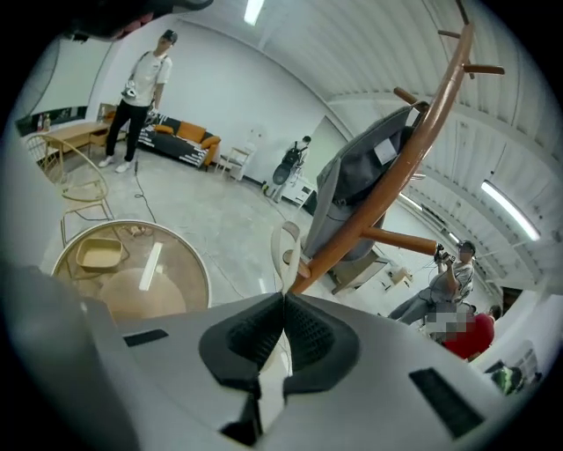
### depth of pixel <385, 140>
About 14 cm from the camera.

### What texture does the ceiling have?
parallel ridges

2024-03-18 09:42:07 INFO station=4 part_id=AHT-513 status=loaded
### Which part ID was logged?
The logged part ID is AHT-513.

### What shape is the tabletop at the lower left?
The tabletop is round.

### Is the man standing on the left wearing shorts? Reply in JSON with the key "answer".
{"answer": "no"}

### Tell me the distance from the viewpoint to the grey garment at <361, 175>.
The camera is 16 cm from the grey garment at <361, 175>.

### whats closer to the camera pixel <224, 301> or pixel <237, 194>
Pixel <224, 301> is nearer the lens.

